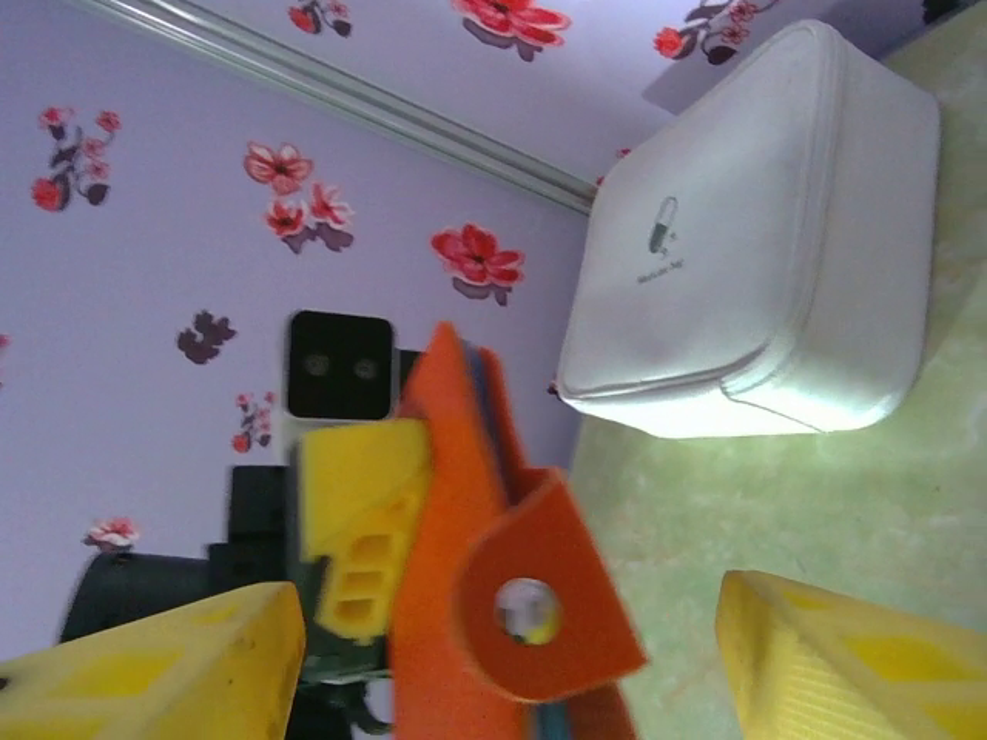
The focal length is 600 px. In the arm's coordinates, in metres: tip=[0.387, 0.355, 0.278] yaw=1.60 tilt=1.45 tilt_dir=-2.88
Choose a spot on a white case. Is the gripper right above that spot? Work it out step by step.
White case: at (751, 293)
Spot straight below the gripper: (511, 606)
Gap right in the picture ≈ -0.018 m (measured parallel to the ground, though from here the point appears right of the landing spot)
Gap up in the picture ≈ 0.226 m
Picture right, in the arm's axes = (cos(yaw), sin(yaw)) = (cos(1.60), sin(1.60)) = (-0.029, 1.000)
Picture up, in the arm's axes = (-sin(yaw), cos(yaw)) = (-1.000, -0.029)
Move = gap right * picture right + gap up * picture up = -0.018 * (-0.029, 1.000) + 0.226 * (-1.000, -0.029) = (-0.225, -0.025) m
Target = tip + move = (0.387, 0.355) + (-0.225, -0.025) = (0.162, 0.330) m
Length of the move = sqrt((-0.225)^2 + (-0.025)^2) = 0.226 m
Lined up (within 0.02 m)? 0.226 >= 0.02, so no
